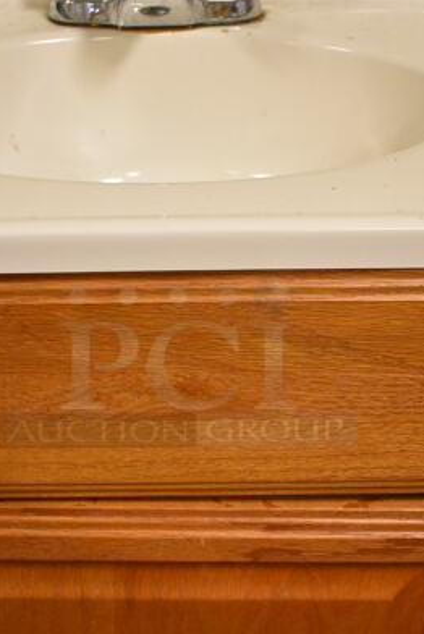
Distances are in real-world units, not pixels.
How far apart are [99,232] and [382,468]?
22 centimetres

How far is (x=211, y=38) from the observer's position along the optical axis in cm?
84

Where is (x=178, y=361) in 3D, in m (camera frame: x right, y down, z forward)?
(-0.02, 0.02, 0.59)

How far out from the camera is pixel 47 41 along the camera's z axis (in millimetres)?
835

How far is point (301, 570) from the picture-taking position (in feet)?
2.20

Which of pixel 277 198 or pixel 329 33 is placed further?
pixel 329 33

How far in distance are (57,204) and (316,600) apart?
31 centimetres

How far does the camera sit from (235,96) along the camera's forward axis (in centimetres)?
84

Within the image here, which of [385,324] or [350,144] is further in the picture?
[350,144]

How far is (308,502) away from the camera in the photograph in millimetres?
649

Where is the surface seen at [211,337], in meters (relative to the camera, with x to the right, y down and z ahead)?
(0.00, 0.01, 0.58)

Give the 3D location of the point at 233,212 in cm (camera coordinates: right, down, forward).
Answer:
(1, -6, 57)

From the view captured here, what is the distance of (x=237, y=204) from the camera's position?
1.90 feet

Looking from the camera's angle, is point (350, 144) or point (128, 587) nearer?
point (128, 587)

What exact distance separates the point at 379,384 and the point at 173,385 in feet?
0.38

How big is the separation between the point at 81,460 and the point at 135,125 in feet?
1.07

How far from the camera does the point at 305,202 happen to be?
0.58 metres

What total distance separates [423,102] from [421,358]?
0.82 ft

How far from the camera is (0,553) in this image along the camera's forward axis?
654mm

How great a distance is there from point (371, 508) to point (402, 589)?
2.8 inches

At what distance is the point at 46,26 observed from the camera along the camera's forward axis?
856mm
